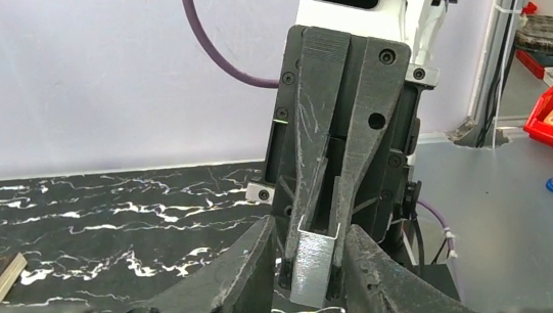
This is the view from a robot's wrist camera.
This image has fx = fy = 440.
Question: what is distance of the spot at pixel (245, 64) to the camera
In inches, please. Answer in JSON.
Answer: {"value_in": 29.9}

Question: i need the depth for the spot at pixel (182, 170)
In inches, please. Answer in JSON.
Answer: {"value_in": 31.5}

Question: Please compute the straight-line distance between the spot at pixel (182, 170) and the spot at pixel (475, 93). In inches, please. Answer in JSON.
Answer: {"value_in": 21.5}

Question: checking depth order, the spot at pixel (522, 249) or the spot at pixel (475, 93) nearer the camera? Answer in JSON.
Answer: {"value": "spot at pixel (522, 249)"}

